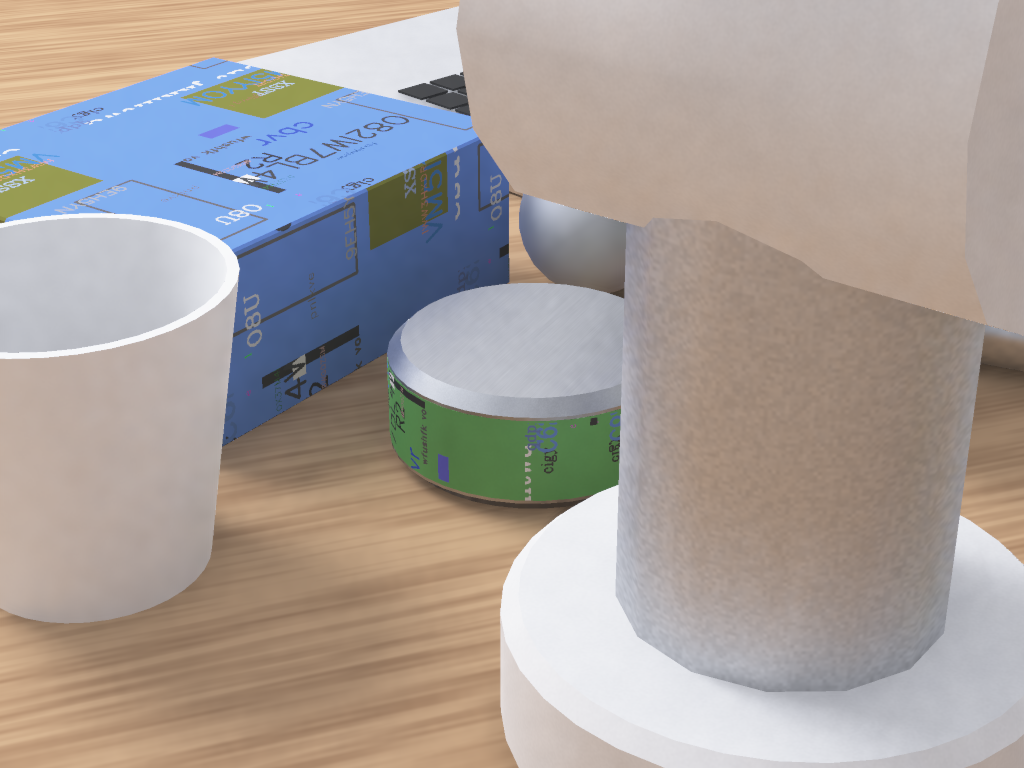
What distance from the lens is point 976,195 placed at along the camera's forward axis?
276 millimetres

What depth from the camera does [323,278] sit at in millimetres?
536

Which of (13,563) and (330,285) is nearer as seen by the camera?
(13,563)

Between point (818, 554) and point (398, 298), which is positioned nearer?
point (818, 554)

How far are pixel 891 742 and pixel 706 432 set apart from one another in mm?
72

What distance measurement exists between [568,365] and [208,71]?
237 mm

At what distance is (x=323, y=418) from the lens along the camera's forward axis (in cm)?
53.5

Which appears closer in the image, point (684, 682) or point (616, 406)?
point (684, 682)

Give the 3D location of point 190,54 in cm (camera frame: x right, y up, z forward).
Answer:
(-16.3, 16.7, 88.0)

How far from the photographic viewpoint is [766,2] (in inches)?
11.20

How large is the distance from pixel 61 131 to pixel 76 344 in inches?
5.61

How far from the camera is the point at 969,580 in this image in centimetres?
39.2

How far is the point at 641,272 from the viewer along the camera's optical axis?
341 mm

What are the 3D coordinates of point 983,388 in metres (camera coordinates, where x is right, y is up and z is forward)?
(0.149, -0.001, 0.552)

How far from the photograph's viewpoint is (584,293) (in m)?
0.53

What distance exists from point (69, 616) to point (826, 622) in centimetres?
19.6

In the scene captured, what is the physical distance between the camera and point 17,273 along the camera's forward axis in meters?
0.46

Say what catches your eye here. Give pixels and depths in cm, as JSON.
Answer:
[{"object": "cup", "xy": [109, 410], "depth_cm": 40.4}, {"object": "box", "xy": [290, 204], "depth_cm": 53.1}]
